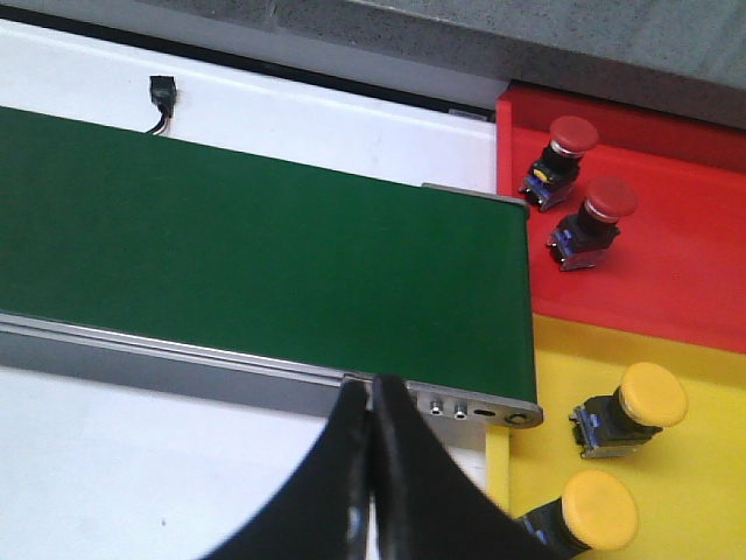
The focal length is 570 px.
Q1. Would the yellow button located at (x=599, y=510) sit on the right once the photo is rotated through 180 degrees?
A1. no

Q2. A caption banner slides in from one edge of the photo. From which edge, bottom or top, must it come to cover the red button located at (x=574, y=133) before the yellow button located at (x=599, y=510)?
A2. top

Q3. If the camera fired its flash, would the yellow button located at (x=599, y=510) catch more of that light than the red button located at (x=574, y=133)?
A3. yes

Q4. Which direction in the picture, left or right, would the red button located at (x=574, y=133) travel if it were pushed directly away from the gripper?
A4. right

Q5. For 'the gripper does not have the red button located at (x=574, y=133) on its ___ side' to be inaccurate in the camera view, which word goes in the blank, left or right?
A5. right

